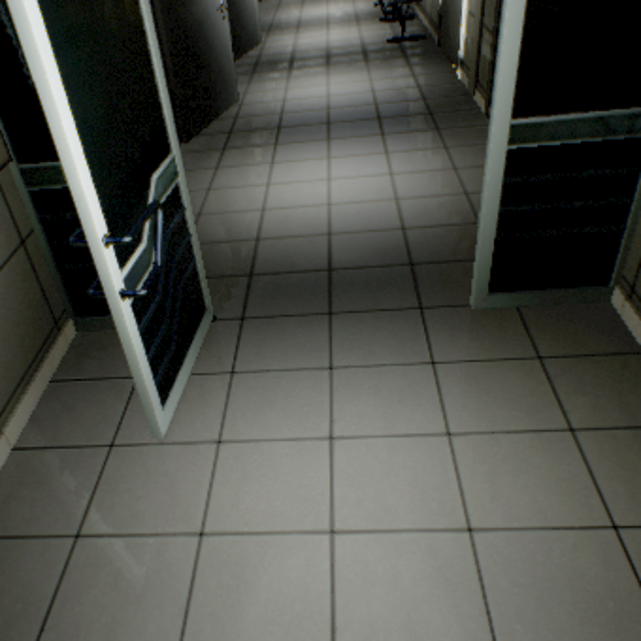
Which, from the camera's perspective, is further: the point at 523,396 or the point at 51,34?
the point at 523,396

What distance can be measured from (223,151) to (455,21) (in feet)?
11.1

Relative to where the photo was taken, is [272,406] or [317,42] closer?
[272,406]

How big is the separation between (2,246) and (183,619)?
1.93 meters

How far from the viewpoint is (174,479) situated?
245cm

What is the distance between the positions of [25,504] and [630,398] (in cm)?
264

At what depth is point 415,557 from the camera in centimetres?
208

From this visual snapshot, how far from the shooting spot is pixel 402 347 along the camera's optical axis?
3129mm

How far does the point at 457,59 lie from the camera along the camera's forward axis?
292 inches

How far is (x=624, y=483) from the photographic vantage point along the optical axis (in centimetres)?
232

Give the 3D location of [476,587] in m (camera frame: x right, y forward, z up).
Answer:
(0.52, 1.97, -0.90)

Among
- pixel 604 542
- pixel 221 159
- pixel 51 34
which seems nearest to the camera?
pixel 51 34

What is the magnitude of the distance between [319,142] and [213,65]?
1.63 meters

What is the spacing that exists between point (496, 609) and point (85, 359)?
7.88ft

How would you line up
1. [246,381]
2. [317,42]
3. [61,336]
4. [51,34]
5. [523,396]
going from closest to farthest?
[51,34] → [523,396] → [246,381] → [61,336] → [317,42]

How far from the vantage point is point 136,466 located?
2.52m

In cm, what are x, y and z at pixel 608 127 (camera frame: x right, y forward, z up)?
(125, 289, 83)

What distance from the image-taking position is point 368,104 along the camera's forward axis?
267 inches

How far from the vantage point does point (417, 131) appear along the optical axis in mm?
5934

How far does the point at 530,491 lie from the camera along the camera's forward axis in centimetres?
231

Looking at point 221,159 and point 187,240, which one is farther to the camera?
point 221,159

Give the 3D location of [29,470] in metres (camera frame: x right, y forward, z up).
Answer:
(-1.30, 2.54, -0.67)

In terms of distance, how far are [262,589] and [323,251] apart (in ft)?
8.19
